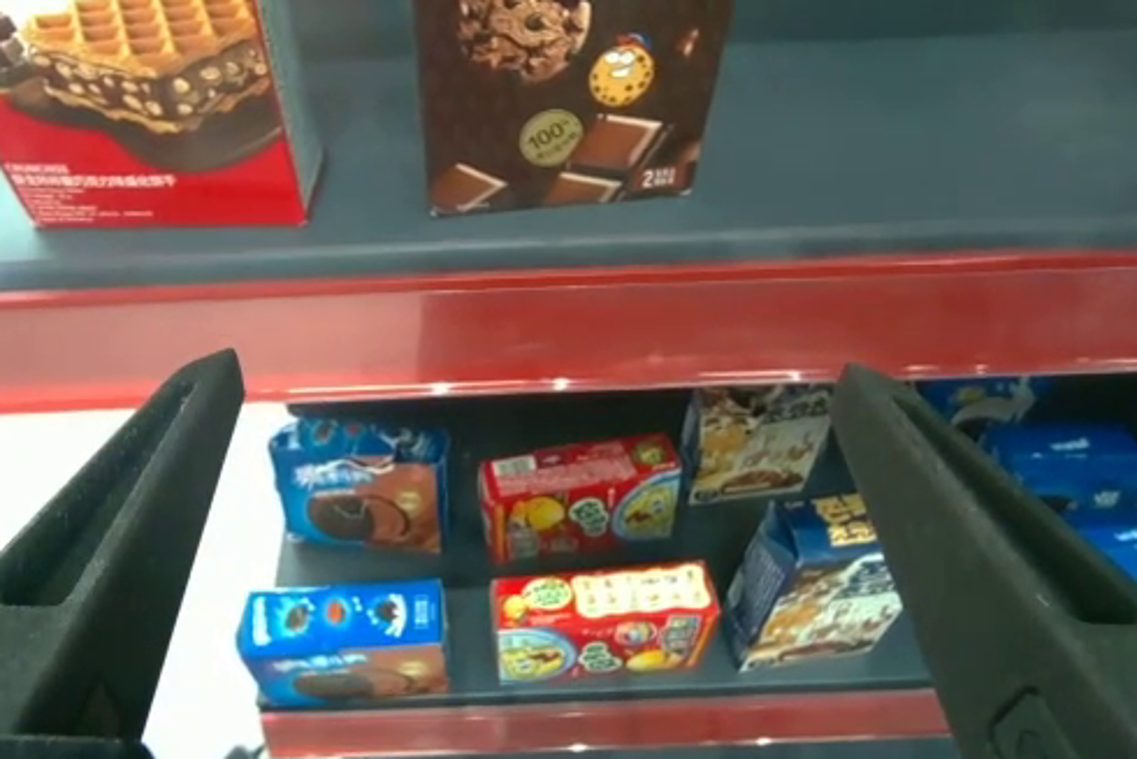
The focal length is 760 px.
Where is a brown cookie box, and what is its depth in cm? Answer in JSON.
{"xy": [574, 94], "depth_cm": 21.6}
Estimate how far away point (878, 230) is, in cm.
23.3
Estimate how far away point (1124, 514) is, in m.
0.468
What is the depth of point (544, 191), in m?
0.238
